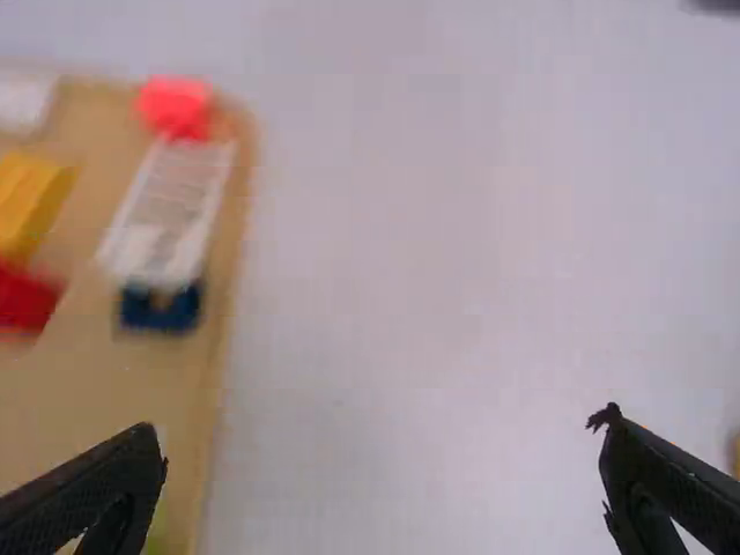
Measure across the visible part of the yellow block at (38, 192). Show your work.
Physical size ≈ 5.2 cm
Edge pixels: (38, 153), (38, 248)
Size in pixels = 248 - 153 = 95 px
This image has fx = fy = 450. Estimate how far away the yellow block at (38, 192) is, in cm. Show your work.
Depth = focal length · physical size / size in pixels = 450 · 5.2 / 95 = 24.6 cm
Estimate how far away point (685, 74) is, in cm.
34.6
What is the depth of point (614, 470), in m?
0.090
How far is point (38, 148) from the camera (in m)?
0.261
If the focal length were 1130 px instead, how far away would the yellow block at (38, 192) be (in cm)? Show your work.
Depth = focal length · physical size / size in pixels = 1130 · 5.2 / 95 = 61.9 cm
